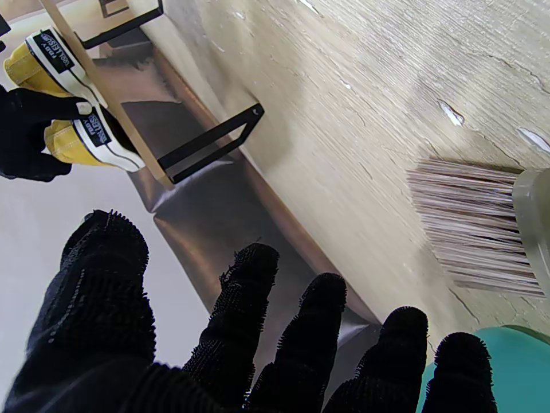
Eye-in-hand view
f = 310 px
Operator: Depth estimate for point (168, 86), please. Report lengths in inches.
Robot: 28.8 in
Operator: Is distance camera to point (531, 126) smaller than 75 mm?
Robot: No
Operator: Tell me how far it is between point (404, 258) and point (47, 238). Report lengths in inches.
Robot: 23.3 in
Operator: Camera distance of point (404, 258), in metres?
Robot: 0.299 m
